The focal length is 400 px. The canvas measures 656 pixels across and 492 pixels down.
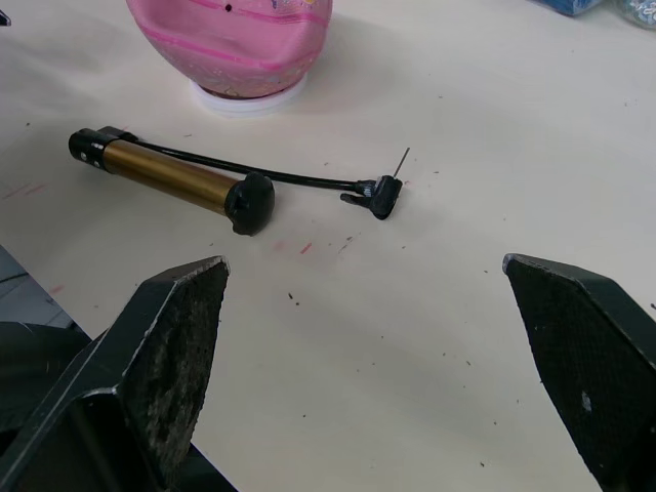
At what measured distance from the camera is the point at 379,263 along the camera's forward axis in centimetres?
27.4

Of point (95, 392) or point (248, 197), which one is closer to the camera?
point (95, 392)

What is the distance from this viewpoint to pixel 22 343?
0.410 meters

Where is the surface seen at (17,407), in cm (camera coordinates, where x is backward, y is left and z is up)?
(-38.4, 30.3, -15.8)

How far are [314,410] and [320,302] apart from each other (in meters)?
0.066

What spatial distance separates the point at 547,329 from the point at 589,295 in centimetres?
1.6

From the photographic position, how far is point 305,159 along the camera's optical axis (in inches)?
13.27

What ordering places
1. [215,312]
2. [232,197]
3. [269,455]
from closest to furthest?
[215,312] < [269,455] < [232,197]

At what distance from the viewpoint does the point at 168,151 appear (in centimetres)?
34.3

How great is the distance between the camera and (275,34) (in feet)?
1.013

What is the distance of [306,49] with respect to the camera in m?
0.315

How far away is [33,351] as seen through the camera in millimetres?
412

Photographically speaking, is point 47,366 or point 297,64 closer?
point 297,64

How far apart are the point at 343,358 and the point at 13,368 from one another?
35.4 cm

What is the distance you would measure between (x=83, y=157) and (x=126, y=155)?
47mm

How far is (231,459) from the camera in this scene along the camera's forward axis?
207 mm

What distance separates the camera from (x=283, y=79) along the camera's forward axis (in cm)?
32.8

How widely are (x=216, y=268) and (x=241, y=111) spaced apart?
1.009 feet

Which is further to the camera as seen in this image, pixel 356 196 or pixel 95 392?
pixel 356 196

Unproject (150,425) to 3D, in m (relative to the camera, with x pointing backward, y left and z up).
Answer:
(-0.061, 0.028, -0.028)

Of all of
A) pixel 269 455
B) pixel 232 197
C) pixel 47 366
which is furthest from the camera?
pixel 47 366

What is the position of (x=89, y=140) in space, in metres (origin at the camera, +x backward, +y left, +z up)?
(-0.319, 0.193, 0.083)

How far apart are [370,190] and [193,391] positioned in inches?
9.21
